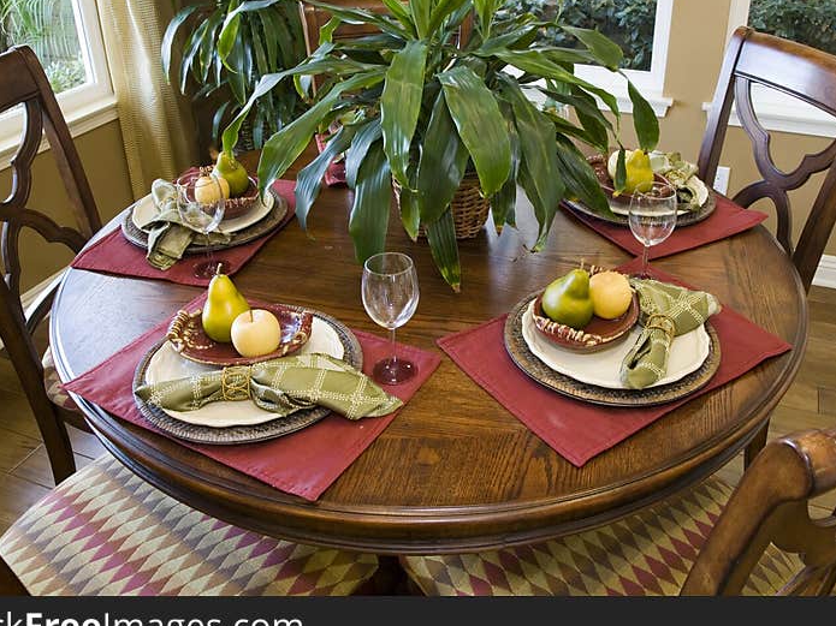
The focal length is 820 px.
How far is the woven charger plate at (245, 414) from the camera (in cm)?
100.5
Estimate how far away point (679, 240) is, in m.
1.483
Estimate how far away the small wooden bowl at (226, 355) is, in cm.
113.2
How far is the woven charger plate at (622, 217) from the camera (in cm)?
150.9
